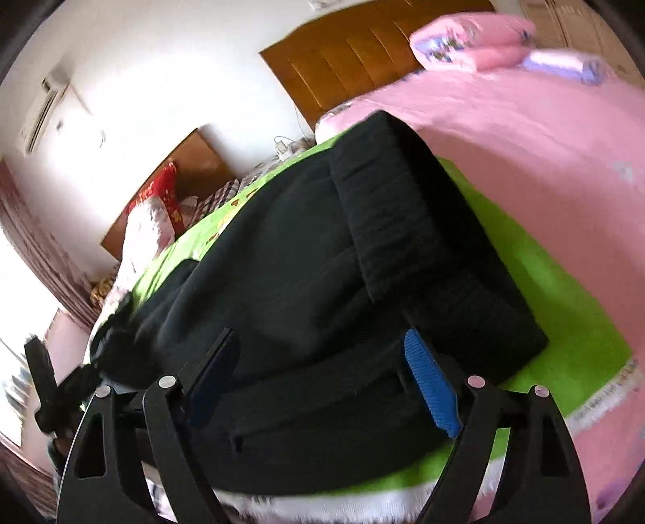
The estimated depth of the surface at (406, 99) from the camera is 76.0 cm.
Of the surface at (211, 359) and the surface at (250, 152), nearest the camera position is the surface at (211, 359).
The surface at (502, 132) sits 35.5 cm from the camera.
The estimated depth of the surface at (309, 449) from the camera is 11.5 cm.
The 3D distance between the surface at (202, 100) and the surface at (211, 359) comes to 177.8 cm.
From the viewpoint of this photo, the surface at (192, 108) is 124.1 cm away.
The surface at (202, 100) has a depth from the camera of 122.4 cm.
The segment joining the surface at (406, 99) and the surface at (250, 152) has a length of 114.4 cm.
